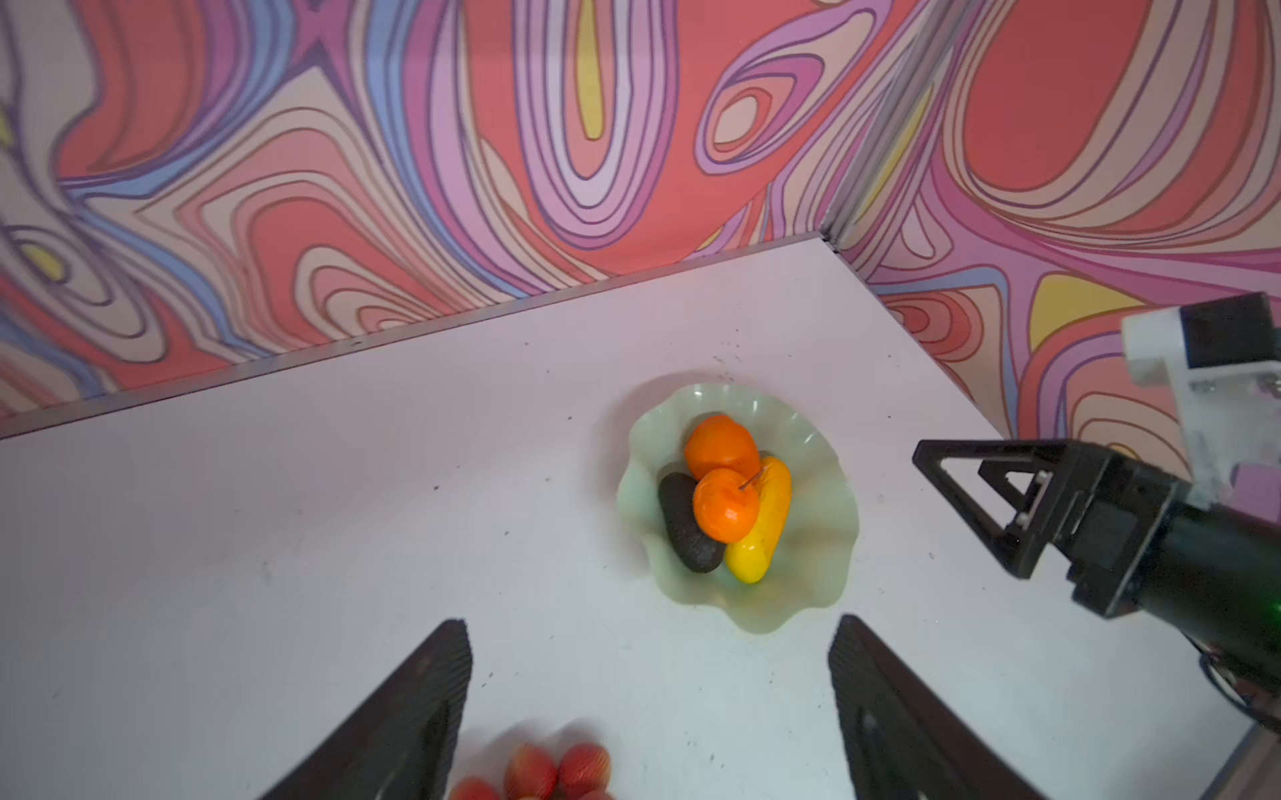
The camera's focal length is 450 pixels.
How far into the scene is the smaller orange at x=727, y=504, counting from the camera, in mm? 377
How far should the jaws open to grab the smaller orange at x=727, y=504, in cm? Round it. 6
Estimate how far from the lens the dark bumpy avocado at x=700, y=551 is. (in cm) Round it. 40
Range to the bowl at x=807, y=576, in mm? 410
